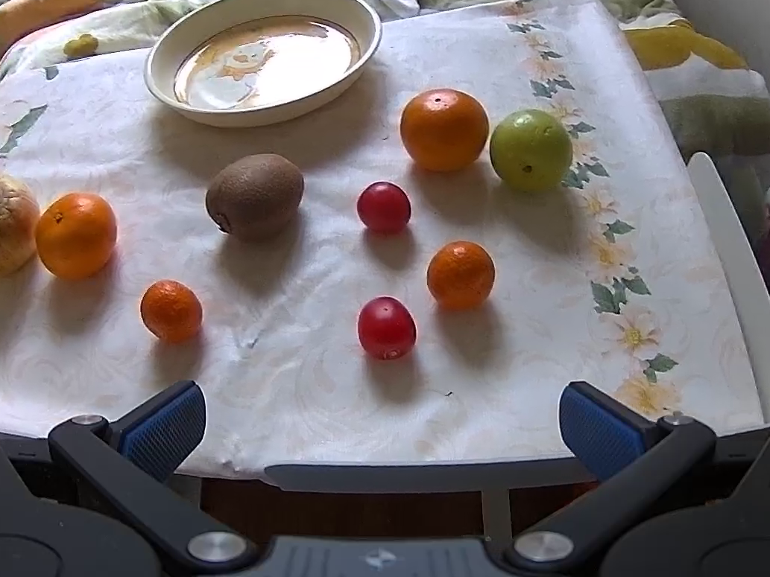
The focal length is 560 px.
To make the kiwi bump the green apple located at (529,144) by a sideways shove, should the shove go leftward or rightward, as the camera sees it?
rightward
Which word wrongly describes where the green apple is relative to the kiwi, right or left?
left
